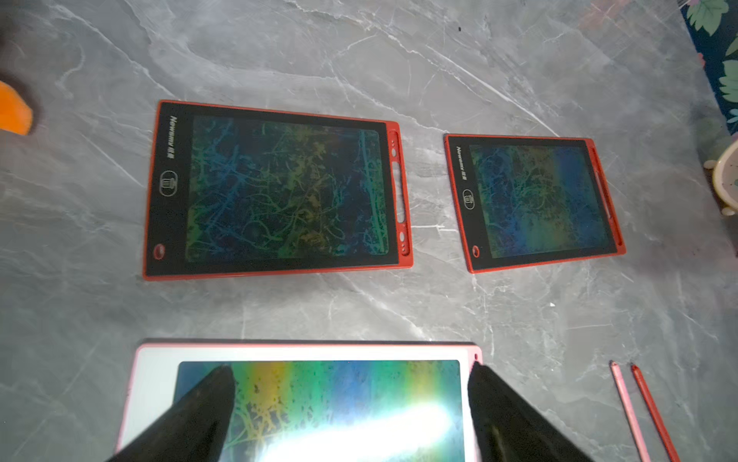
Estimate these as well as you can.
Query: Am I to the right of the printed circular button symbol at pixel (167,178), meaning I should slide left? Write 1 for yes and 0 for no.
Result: 1
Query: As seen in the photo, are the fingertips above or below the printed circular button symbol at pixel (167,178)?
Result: The fingertips appear below the printed circular button symbol at pixel (167,178) in the photo.
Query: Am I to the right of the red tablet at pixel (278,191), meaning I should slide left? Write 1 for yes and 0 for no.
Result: 1
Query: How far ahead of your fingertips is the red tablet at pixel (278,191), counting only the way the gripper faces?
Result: Around 6.3 in forward.
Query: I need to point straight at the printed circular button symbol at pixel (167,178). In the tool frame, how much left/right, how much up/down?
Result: It's 6.3 in left and 1.1 in up.
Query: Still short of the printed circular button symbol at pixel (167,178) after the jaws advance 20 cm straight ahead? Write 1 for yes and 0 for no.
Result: 0
